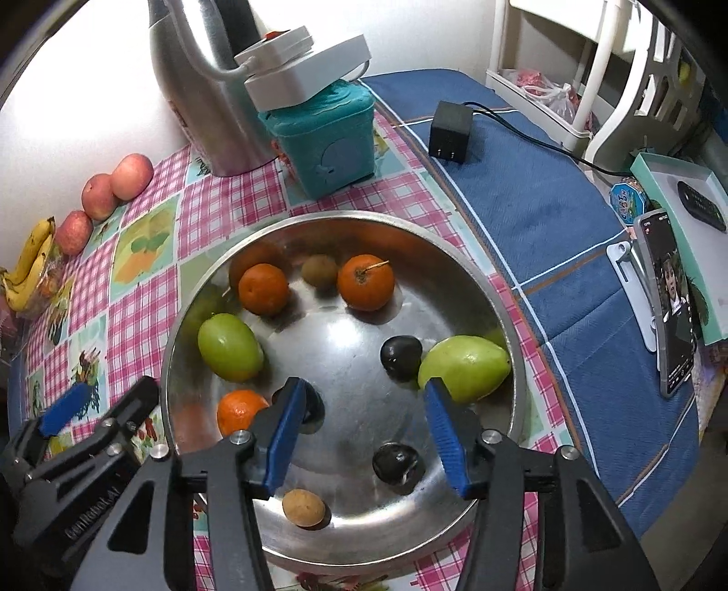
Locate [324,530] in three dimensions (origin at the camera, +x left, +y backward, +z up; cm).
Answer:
(2.5, -13.9, -14.1)

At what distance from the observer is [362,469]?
158 mm

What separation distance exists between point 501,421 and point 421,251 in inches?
4.60

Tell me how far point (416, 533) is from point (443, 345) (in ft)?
0.369

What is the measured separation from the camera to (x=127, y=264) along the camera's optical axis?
242mm

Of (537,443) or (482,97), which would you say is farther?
(482,97)

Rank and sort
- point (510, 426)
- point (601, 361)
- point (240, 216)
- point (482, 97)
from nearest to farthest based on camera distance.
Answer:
point (510, 426) → point (601, 361) → point (240, 216) → point (482, 97)

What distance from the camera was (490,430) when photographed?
73mm

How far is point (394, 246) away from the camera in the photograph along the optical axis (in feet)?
0.608

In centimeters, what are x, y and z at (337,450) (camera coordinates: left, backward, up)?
(1.6, -16.4, -8.9)

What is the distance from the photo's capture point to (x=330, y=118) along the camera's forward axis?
0.160m

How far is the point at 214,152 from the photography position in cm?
23.4

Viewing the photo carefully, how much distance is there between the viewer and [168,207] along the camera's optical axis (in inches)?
10.35

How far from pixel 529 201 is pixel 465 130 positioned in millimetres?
89

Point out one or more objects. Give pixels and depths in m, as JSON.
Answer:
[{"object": "bowl", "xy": [510, 328], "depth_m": 0.145}]

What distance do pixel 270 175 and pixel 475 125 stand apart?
0.803ft

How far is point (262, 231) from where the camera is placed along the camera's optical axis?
18.8cm
